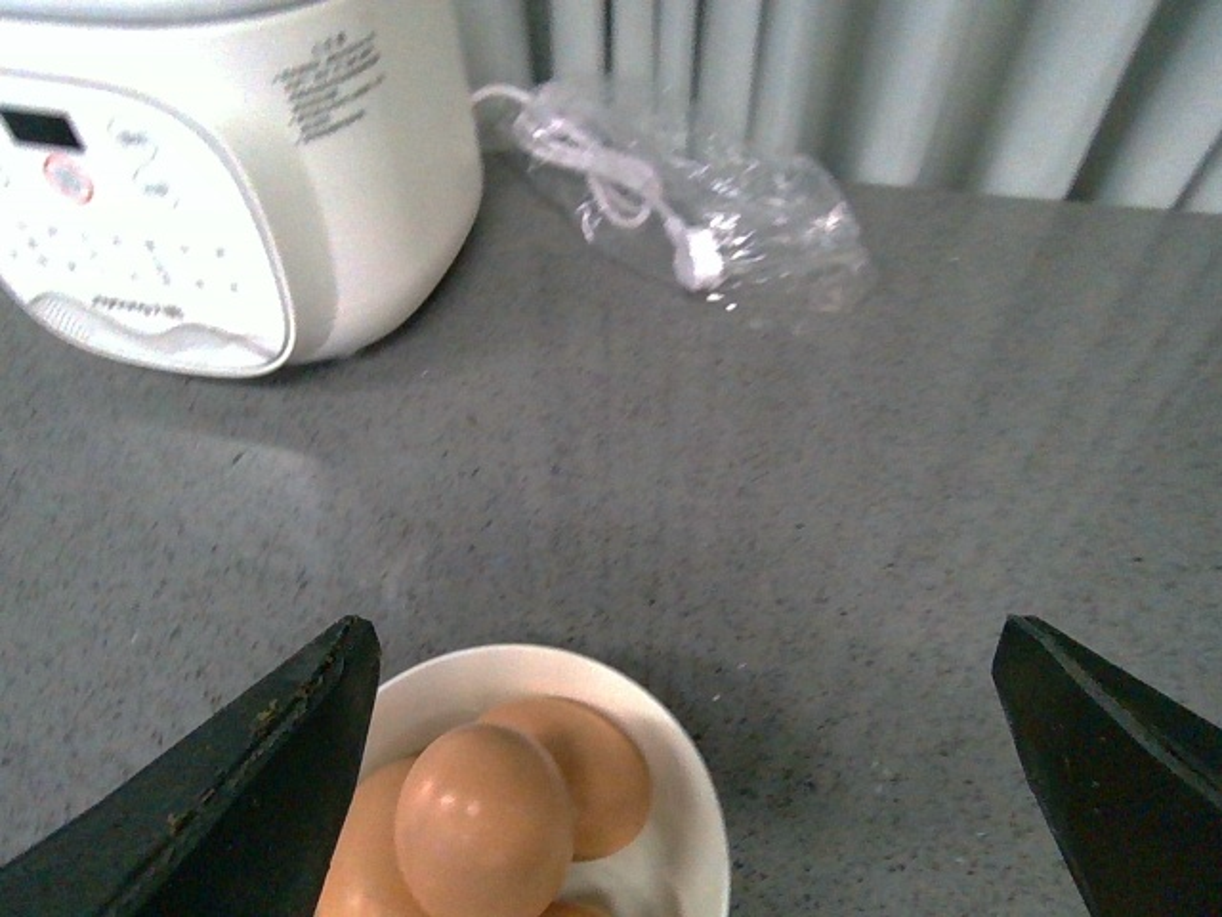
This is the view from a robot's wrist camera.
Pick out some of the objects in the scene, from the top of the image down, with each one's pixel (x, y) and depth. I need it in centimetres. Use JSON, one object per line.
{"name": "white rice cooker", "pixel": [210, 188], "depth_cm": 27.8}
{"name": "white cable", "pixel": [625, 188], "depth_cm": 46.8}
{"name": "clear plastic bag", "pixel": [669, 197], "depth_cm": 44.4}
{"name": "brown egg", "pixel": [606, 774], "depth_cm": 21.3}
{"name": "brown egg", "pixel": [484, 816], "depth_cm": 16.4}
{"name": "white bowl", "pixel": [678, 866], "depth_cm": 20.9}
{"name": "brown egg", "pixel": [363, 879], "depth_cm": 19.4}

